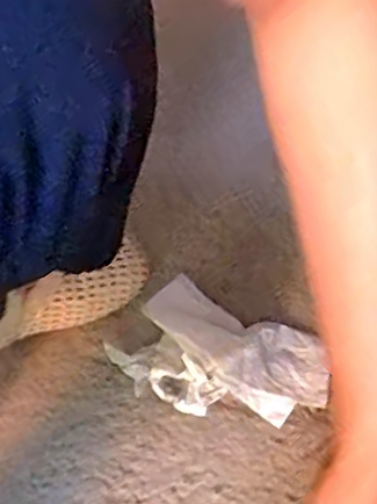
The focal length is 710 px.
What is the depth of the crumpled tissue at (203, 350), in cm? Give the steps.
Opposite edges: (141, 311), (328, 399)
Real size ≈ 17.5 cm
Size in the image = √((328 − 141)² + (399 − 311)²) = 207 px
Depth = focal length × real size / size in the image = 710 × 17.5 / 207 = 60.0 cm
